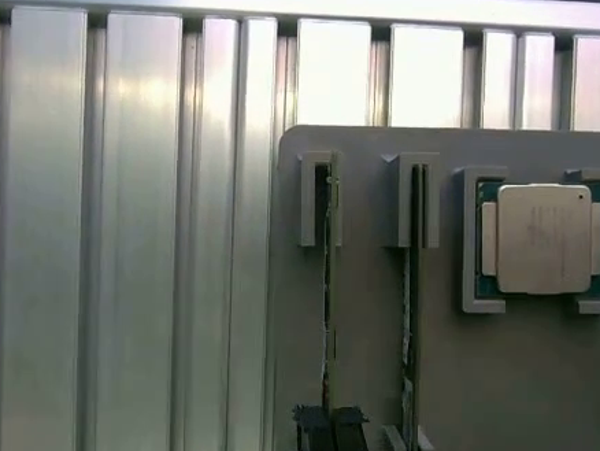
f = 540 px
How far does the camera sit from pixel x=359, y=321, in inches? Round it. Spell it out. Nine inches.
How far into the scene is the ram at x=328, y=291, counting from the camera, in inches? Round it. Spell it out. Nine inches.
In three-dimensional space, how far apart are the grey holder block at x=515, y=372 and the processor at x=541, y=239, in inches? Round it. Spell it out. Two inches.
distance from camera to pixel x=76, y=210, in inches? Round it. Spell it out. Nine inches.
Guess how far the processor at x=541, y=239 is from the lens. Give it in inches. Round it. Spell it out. Eight inches.
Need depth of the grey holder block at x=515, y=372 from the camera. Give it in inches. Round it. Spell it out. Nine inches.
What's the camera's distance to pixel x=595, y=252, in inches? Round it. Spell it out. Eight inches.
